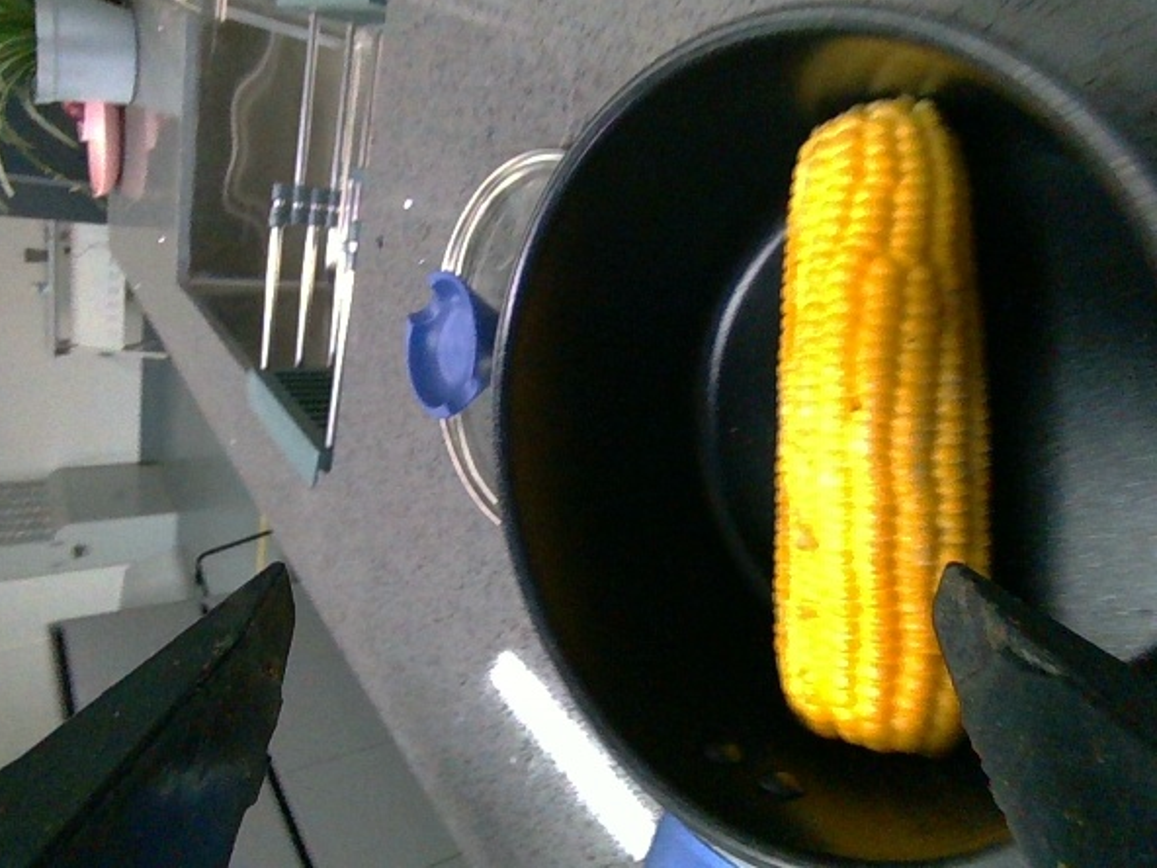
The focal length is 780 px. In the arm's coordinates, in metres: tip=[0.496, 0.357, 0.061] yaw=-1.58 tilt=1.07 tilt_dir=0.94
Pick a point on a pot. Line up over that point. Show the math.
Pot: pixel (638, 335)
Spot straight below the gripper: (1072, 517)
Offset right in the picture ≈ -0.102 m
Offset up in the picture ≈ 0.047 m
Picture right, in the arm's axes = (cos(yaw), sin(yaw)) = (cos(-1.58), sin(-1.58)) = (-0.009, -1.000)
Picture up, in the arm's axes = (-sin(yaw), cos(yaw)) = (1.000, -0.009)
Move = offset right × picture right + offset up × picture up = -0.102 × (-0.009, -1.000) + 0.047 × (1.000, -0.009) = (0.048, 0.102) m
Target = tip + move = (0.496, 0.357) + (0.048, 0.102) = (0.544, 0.459) m
Length of the move = √(0.048² + 0.102²) = 0.113 m
Lined up before the move (within 0.02 m)? 0.113 ≥ 0.02, so no
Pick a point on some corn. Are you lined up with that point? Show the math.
Corn: pixel (880, 468)
Spot straight below the gripper: (1072, 517)
Offset right in the picture ≈ -0.020 m
Offset up in the picture ≈ 0.012 m
Picture right, in the arm's axes = (cos(yaw), sin(yaw)) = (cos(-1.58), sin(-1.58)) = (-0.009, -1.000)
Picture up, in the arm's axes = (-sin(yaw), cos(yaw)) = (1.000, -0.009)
Move = offset right × picture right + offset up × picture up = -0.020 × (-0.009, -1.000) + 0.012 × (1.000, -0.009) = (0.012, 0.020) m
Target = tip + move = (0.496, 0.357) + (0.012, 0.020) = (0.508, 0.377) m
Length of the move = √(0.012² + 0.020²) = 0.023 m
Lined up (within 0.02 m)? 0.023 ≥ 0.02, so no
